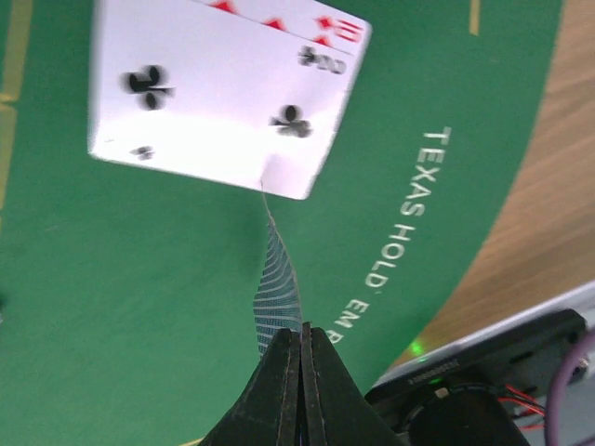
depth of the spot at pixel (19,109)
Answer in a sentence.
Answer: The distance between the lens and the spot at pixel (19,109) is 0.127 m.
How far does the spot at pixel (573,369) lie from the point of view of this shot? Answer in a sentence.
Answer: The distance between the camera and the spot at pixel (573,369) comes out to 0.248 m.
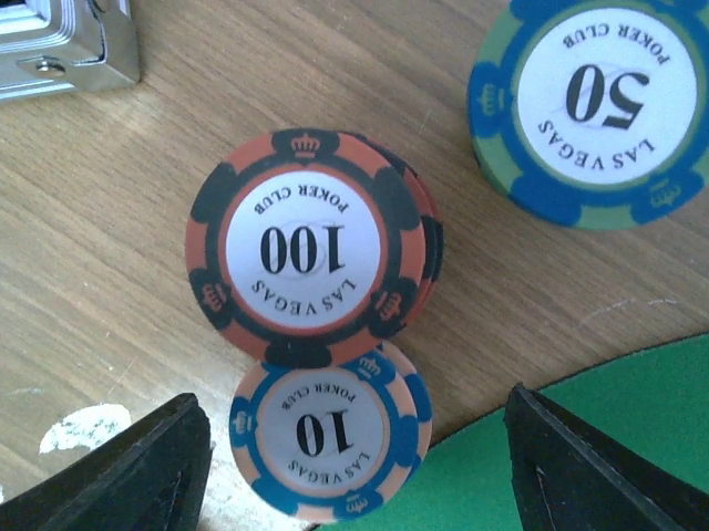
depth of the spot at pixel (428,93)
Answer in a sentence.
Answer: The distance between the lens and the spot at pixel (428,93) is 0.108 m.
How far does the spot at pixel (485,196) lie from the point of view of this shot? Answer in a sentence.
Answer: The distance between the camera and the spot at pixel (485,196) comes out to 0.108 m.
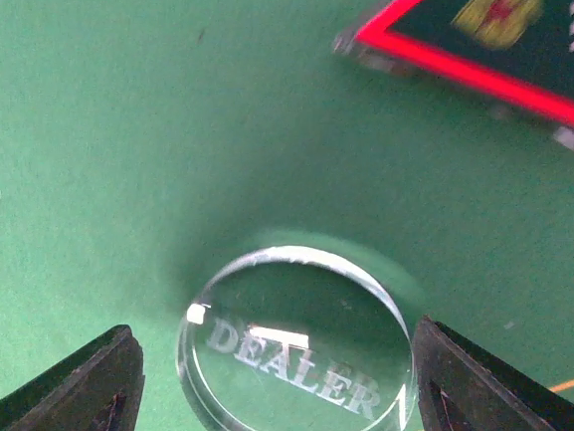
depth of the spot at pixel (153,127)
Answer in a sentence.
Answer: The distance between the lens and the spot at pixel (153,127) is 0.097 m.
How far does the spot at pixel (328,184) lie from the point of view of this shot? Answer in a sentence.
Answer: The distance between the camera and the spot at pixel (328,184) comes out to 0.093 m.
